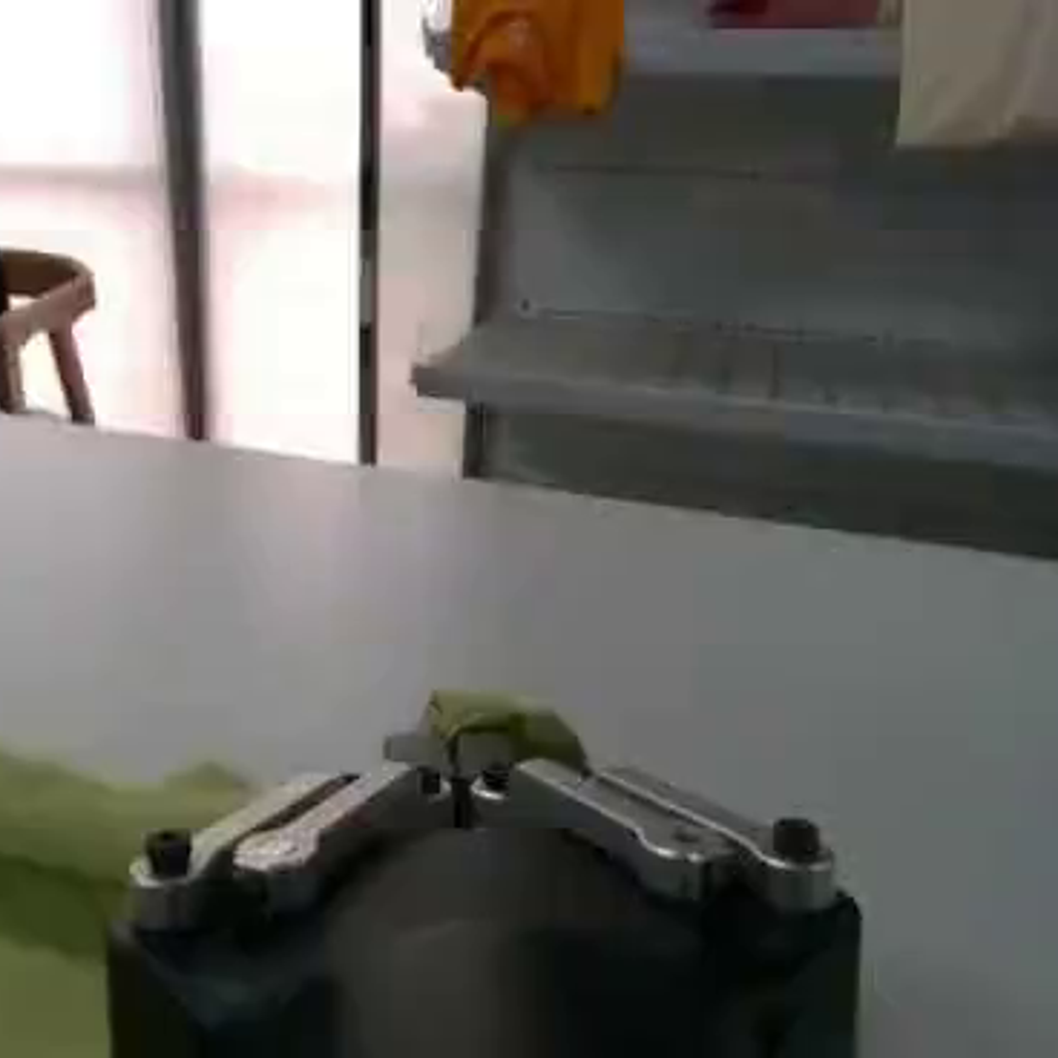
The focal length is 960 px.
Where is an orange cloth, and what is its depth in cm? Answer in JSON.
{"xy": [536, 50], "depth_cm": 97.0}
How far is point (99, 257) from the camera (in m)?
2.00
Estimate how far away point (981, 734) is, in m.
0.35
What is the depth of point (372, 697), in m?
0.36
